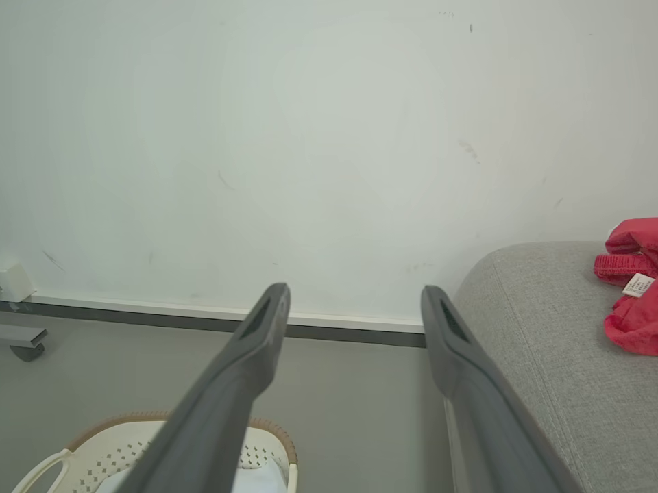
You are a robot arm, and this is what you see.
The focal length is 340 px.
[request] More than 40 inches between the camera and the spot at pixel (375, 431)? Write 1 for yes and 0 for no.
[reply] 0
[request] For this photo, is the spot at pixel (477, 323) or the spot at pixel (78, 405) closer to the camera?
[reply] the spot at pixel (477, 323)
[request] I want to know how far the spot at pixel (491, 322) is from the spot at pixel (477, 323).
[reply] ~1.0 inches
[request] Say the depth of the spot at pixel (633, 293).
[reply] ~10.1 inches
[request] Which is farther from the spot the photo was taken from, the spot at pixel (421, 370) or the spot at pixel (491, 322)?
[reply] the spot at pixel (421, 370)
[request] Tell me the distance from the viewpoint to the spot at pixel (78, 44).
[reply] ~22.8 inches
